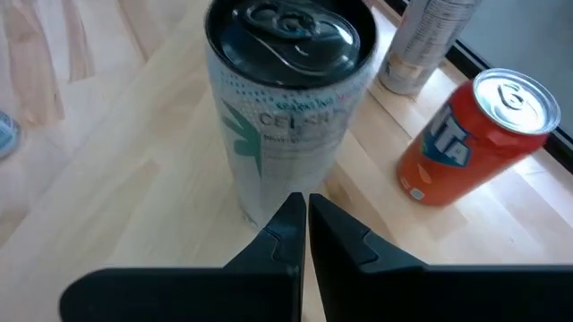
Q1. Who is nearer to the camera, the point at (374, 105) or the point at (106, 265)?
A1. The point at (106, 265).

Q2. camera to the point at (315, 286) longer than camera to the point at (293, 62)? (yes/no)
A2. Yes.

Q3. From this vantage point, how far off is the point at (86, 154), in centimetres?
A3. 23.6 cm.

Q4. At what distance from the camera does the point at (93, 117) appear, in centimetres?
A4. 30.7 cm.

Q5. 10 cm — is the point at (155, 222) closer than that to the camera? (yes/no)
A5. No.

